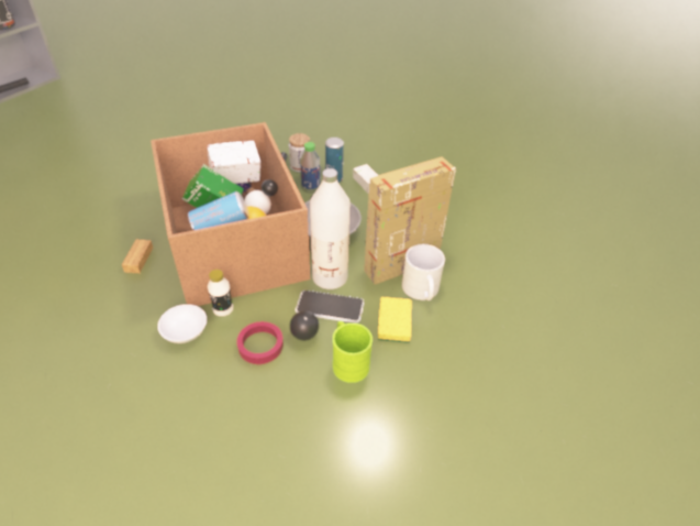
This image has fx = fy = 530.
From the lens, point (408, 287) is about 1.29 m away.
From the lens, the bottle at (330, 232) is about 1.19 m away.
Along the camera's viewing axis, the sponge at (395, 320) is 1.21 m out.
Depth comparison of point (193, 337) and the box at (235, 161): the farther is the box at (235, 161).
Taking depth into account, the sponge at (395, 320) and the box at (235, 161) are 0.57 m apart.
